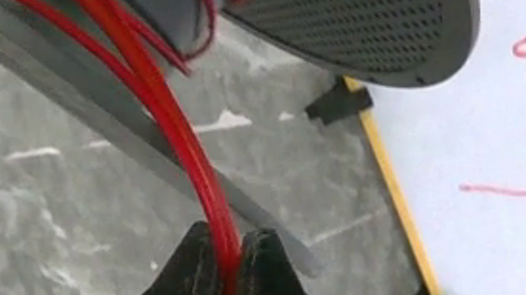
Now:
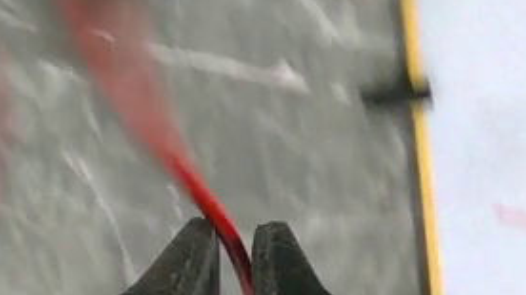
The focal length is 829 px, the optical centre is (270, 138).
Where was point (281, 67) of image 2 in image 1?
[224, 117]
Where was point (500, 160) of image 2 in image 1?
[454, 142]
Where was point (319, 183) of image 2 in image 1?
[290, 208]
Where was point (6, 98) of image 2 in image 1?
out of view
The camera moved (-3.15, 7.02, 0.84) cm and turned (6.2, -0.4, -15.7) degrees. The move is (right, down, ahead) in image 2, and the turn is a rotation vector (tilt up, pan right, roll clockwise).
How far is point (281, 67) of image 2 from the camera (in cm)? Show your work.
Match in image 1: (224, 117)
Lens distortion: small
Without the rotation = (224, 117) rotated by (-6.2, 0.4, 15.7) degrees = (225, 195)
Parallax in y = 195 - 67 = 128 px
Pixels from centre = 195 - 138 = 57 px
Depth = (focal length * move down - pixels from centre * move ahead) / parallax = (829 * 7.02 - 57 * 0.84) / 128 = (5819.58 - 47.88) / 128 = 5771.7 / 128 = 45.1 cm
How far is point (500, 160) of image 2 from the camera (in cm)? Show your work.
Match in image 1: (454, 142)
Lens distortion: small
Without the rotation = (454, 142) rotated by (-6.2, 0.4, 15.7) degrees = (441, 282)
Parallax in y = 282 - 160 = 122 px
Pixels from centre = 282 - 138 = 144 px
Depth = (focal length * move down - pixels from centre * move ahead) / parallax = (829 * 7.02 - 144 * 0.84) / 122 = (5819.58 - 120.96) / 122 = 5698.62 / 122 = 46.7 cm
